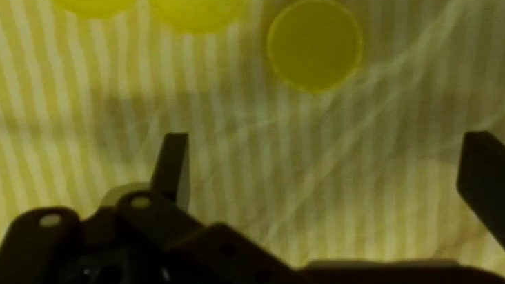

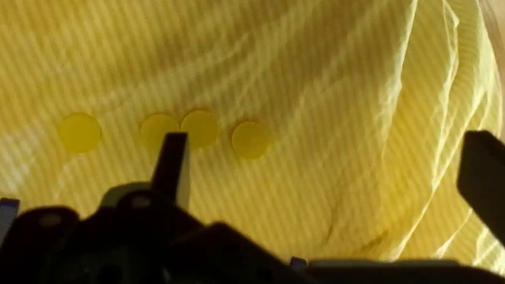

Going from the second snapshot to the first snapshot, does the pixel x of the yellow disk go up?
yes
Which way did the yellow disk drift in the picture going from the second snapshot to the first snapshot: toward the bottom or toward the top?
toward the top
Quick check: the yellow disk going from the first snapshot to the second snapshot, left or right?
left
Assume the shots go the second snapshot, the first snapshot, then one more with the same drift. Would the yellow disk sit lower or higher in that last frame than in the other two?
higher
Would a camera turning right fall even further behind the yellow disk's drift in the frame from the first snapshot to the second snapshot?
yes
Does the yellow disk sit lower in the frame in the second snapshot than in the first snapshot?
yes
